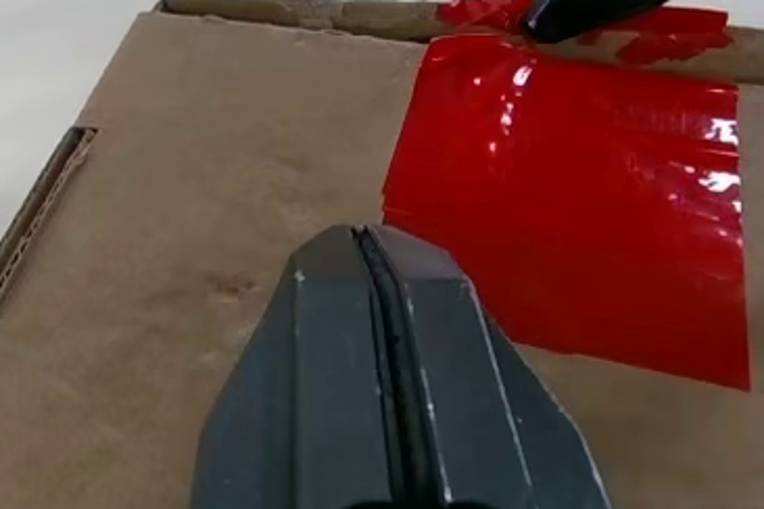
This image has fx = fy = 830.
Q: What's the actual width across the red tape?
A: 4.7 centimeters
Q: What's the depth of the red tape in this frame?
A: 11.2 centimeters
